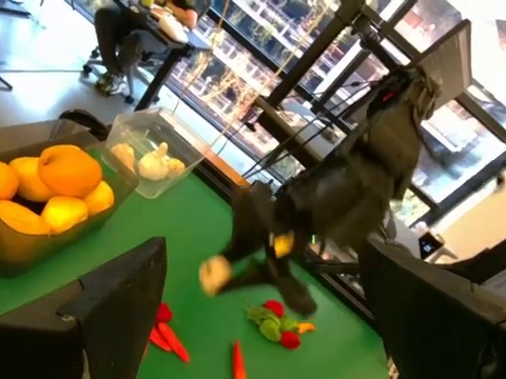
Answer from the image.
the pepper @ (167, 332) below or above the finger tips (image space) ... Below
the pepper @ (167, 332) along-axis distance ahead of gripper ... 9 inches
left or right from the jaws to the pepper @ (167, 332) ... Left
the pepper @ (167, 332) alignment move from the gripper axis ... 4 inches left, then 9 inches down
